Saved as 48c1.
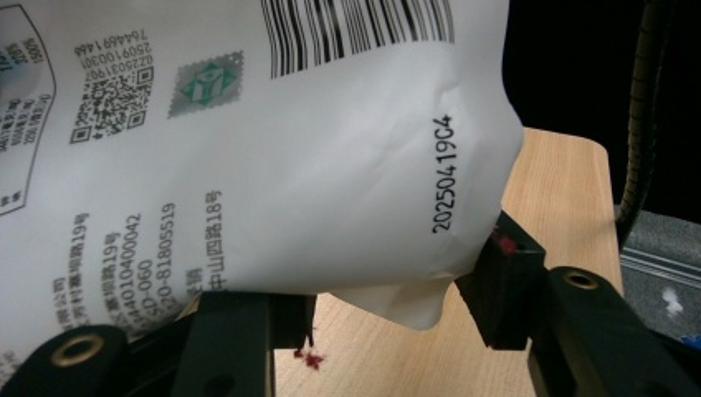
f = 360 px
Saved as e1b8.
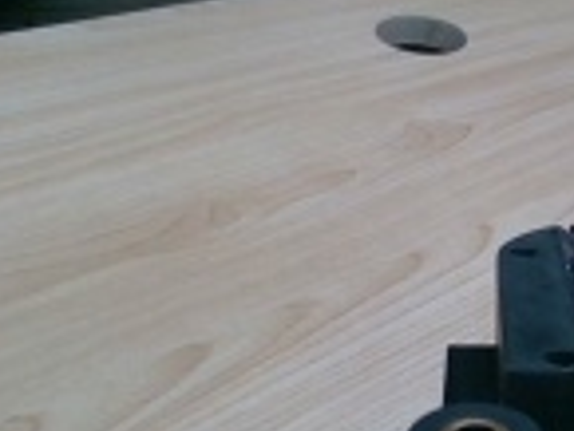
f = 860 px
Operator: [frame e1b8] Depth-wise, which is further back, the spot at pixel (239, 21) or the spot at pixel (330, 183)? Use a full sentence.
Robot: Comparing the spot at pixel (330, 183) and the spot at pixel (239, 21), the more distant object is the spot at pixel (239, 21).
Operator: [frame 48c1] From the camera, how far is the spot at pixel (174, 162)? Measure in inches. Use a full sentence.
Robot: The distance between the camera and the spot at pixel (174, 162) comes out to 2.8 inches.
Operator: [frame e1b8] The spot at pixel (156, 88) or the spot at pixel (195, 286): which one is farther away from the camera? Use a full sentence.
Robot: Of the pair the spot at pixel (156, 88) and the spot at pixel (195, 286), the one farther out is the spot at pixel (156, 88).
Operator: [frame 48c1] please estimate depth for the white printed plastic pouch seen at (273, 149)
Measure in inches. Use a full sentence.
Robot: The distance from the camera to the white printed plastic pouch seen at (273, 149) is 2.6 inches.
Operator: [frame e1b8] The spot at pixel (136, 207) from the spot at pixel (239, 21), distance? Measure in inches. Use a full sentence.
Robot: The straight-line distance between the spot at pixel (136, 207) and the spot at pixel (239, 21) is 6.7 inches.
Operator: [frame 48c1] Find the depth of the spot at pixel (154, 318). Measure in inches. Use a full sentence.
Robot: The z-distance from the camera to the spot at pixel (154, 318) is 2.7 inches.
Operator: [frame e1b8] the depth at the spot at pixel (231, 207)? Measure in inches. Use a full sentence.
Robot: The distance between the lens and the spot at pixel (231, 207) is 13.0 inches.
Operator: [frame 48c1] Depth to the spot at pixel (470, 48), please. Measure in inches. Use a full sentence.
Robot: The spot at pixel (470, 48) lies at roughly 2.6 inches from the camera.
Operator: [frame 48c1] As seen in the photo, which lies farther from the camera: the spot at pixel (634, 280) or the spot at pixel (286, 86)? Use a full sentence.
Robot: Of the spot at pixel (634, 280) and the spot at pixel (286, 86), the one farther from the camera is the spot at pixel (634, 280).
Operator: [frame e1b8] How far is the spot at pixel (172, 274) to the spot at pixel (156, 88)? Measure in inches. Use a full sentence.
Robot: The estimated distance from the spot at pixel (156, 88) to the spot at pixel (172, 274) is 5.1 inches.
